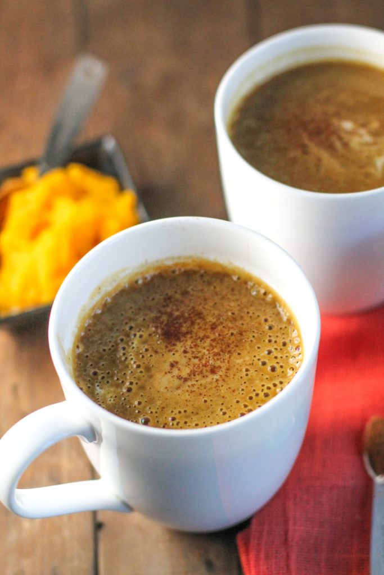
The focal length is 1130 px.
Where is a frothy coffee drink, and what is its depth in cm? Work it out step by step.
Location: (186, 346)
Opposite edges: (72, 360), (298, 332)
Size in pixels = sqrt((298 - 72)^2 + (360 - 332)^2) = 228 px
Physical size: about 7.7 cm
Depth = focal length * physical size / size in pixels = 1130 * 7.7 / 228 = 38.2 cm
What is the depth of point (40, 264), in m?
0.476
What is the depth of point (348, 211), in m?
0.403
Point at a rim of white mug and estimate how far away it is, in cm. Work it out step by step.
Location: (158, 430)
Opposite edges: (50, 342), (317, 350)
Size in pixels = sqrt((317 - 50)^2 + (350 - 342)^2) = 267 px
Physical size: about 8.1 cm
Depth = focal length * physical size / size in pixels = 1130 * 8.1 / 267 = 34.3 cm
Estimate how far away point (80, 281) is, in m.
0.375
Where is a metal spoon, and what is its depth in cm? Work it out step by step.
Location: (73, 110)
Opposite edges: (41, 174), (95, 57)
Size in pixels = sqrt((95 - 41)^2 + (174 - 57)^2) = 129 px
Physical size: about 6.1 cm
Depth = focal length * physical size / size in pixels = 1130 * 6.1 / 129 = 53.4 cm
